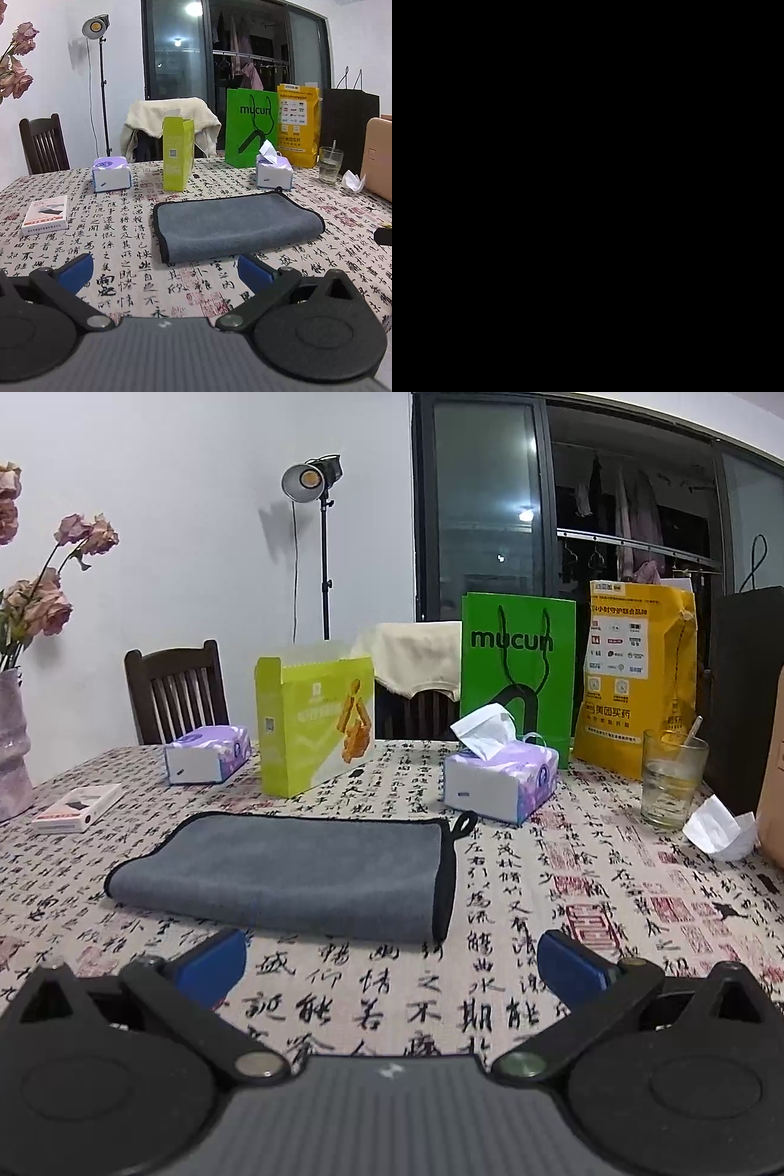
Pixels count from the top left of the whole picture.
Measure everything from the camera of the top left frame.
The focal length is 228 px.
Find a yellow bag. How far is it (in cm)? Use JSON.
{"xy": [298, 124], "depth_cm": 68.7}
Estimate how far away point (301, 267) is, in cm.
27.8
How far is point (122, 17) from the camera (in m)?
1.541
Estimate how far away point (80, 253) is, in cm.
34.0
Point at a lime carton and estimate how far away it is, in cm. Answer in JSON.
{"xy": [176, 160], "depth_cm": 53.0}
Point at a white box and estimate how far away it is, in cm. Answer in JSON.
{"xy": [46, 214], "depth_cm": 42.0}
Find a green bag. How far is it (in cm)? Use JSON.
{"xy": [253, 127], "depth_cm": 68.8}
